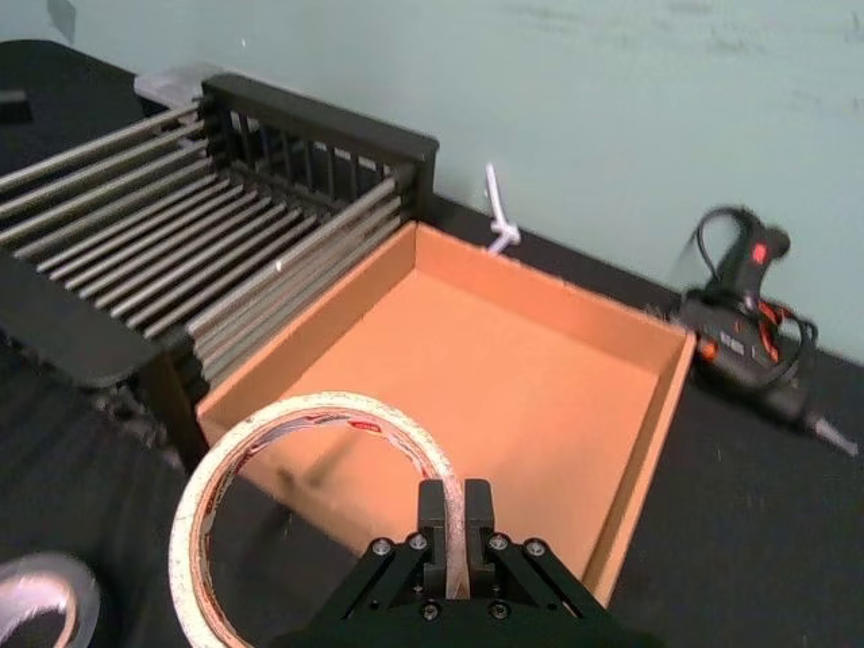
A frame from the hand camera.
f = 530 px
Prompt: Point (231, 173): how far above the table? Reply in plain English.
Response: It's 0.017 m up.

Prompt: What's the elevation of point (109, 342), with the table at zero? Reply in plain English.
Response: Its height is 0.088 m.

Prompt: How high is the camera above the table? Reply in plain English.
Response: The camera is at 0.251 m.

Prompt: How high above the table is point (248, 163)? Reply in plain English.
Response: It's 0.027 m up.

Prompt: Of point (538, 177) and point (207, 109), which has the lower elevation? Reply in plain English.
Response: It's point (538, 177).

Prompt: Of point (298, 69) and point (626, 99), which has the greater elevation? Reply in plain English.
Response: It's point (626, 99).

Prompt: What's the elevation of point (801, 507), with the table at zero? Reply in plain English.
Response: Its height is 0.000 m.

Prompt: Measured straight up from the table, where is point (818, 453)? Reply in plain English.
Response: It's 0.000 m up.

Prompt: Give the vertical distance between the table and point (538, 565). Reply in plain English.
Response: It's 0.118 m up.

